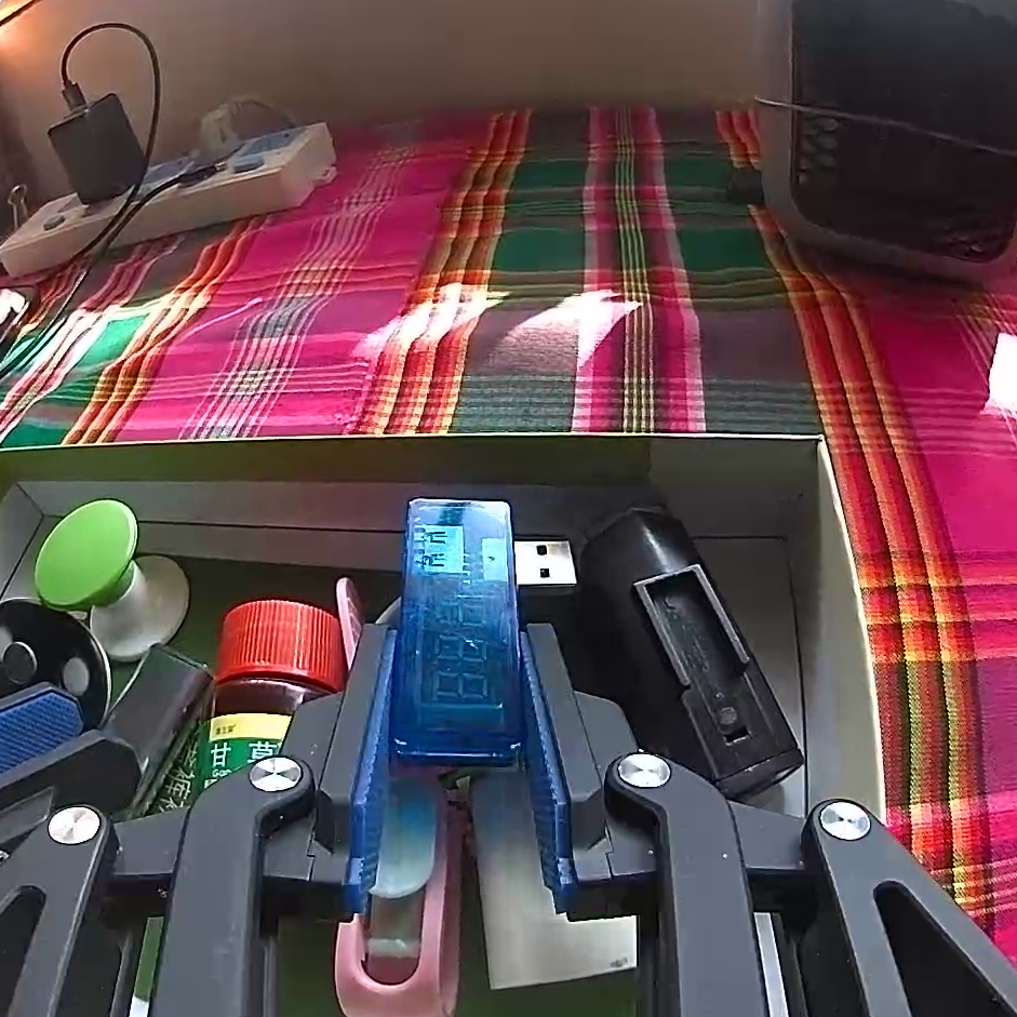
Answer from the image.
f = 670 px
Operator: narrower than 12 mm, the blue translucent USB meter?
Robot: No
